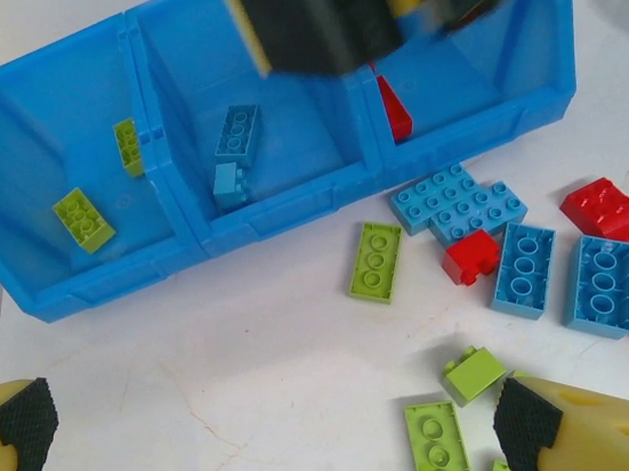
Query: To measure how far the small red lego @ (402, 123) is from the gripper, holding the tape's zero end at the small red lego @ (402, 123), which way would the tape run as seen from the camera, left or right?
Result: left
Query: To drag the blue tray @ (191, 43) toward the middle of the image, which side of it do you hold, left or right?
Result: right
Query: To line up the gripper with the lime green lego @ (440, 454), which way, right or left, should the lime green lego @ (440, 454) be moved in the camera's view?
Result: left
